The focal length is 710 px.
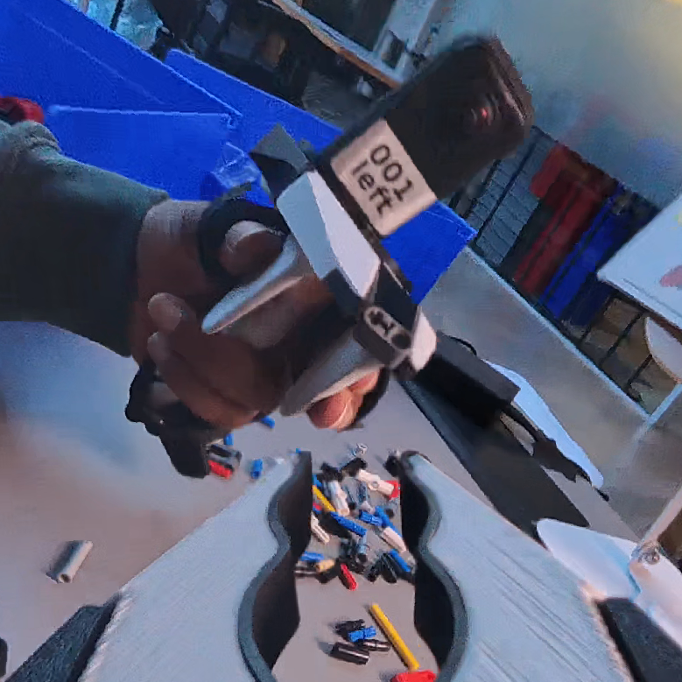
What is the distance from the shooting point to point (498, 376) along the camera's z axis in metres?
0.675

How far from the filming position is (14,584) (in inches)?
9.80

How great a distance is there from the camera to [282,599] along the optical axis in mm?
96

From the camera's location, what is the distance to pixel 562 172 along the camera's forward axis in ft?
17.744

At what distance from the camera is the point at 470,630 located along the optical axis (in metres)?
0.083

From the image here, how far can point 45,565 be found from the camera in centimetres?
26.4

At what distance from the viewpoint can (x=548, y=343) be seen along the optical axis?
450.2 cm
